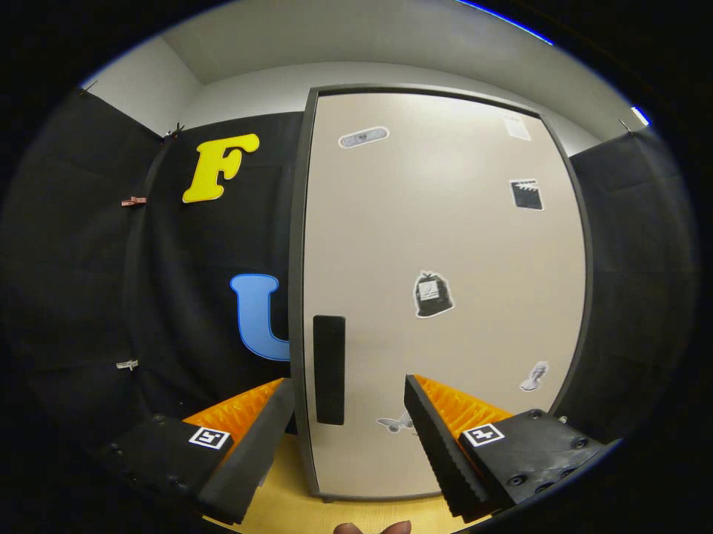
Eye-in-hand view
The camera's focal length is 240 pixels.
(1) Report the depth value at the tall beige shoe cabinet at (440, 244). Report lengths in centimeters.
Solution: 27.9 cm.
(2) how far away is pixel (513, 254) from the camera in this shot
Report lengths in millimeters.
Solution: 271 mm.
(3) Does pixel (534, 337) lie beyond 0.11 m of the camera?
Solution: Yes.
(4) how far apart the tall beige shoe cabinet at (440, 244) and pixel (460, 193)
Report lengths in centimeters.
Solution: 8.7 cm.
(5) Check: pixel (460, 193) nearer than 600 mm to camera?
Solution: Yes.
